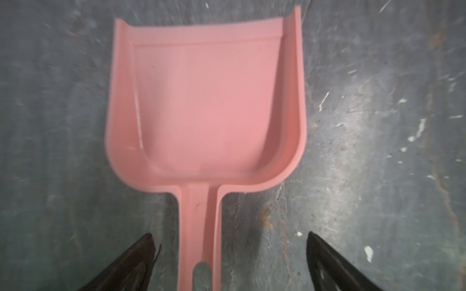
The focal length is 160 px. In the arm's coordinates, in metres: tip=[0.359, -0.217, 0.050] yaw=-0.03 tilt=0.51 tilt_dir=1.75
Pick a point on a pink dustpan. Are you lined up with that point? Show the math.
Pink dustpan: at (206, 118)
Going straight down, the gripper lands at: (236, 214)
Offset right in the image ≈ -0.024 m
Offset up in the image ≈ 0.075 m
Image right, in the arm's axes = (cos(yaw), sin(yaw)) = (cos(-0.03), sin(-0.03)) = (1.000, -0.030)
Image up, in the arm's axes = (-sin(yaw), cos(yaw)) = (0.030, 1.000)
Move = offset right × image right + offset up × image up = -0.024 × (1.000, -0.030) + 0.075 × (0.030, 1.000) = (-0.022, 0.076) m
Target = tip + move = (0.359, -0.217) + (-0.022, 0.076) = (0.337, -0.141) m
Distance to move = √((-0.022)² + 0.076²) = 0.079 m
Lined up (within 0.02 m)? 0.079 ≥ 0.02, so no
